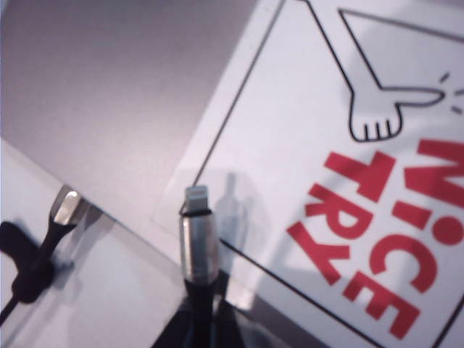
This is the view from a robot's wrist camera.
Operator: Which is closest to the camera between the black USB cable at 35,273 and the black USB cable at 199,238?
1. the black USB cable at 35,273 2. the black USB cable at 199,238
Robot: 2
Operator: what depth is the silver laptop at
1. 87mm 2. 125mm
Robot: 2
